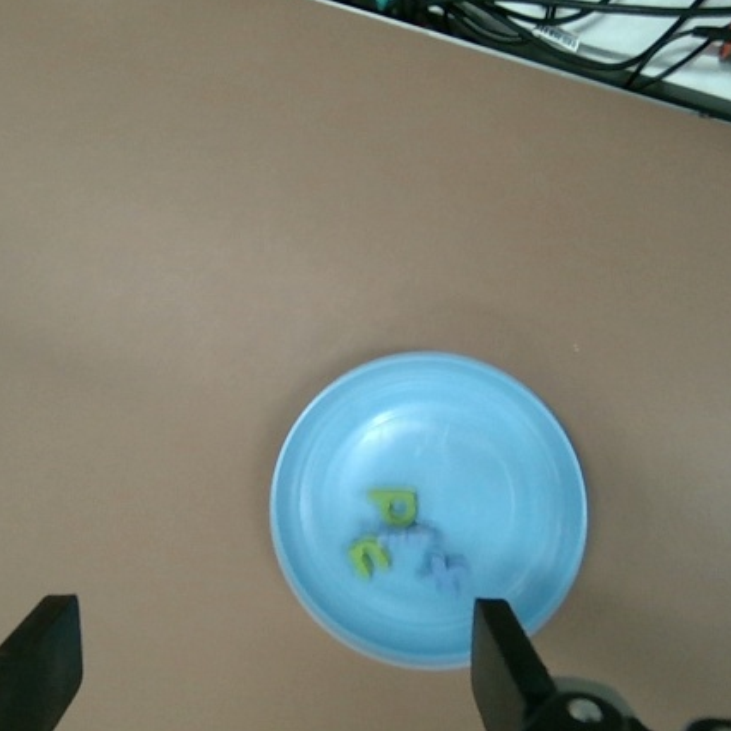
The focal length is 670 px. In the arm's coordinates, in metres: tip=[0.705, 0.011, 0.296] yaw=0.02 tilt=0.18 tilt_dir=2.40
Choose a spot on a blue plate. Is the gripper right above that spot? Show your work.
Blue plate: pixel (501, 428)
Going straight down, the gripper lands at: (361, 490)
Error right in the picture ≈ 0.093 m
Error up in the picture ≈ 0.040 m
Picture right, in the arm's axes = (cos(yaw), sin(yaw)) = (cos(0.02), sin(0.02)) = (1.000, 0.020)
Picture up, in the arm's axes = (-sin(yaw), cos(yaw)) = (-0.020, 1.000)
Move = error right * picture right + error up * picture up = 0.093 * (1.000, 0.020) + 0.040 * (-0.020, 1.000) = (0.092, 0.042) m
New position = tip + move = (0.705, 0.011) + (0.092, 0.042) = (0.797, 0.053) m
Length of the move = sqrt(0.092^2 + 0.042^2) = 0.101 m
Lined up (within 0.02 m)? 0.101 >= 0.02, so no
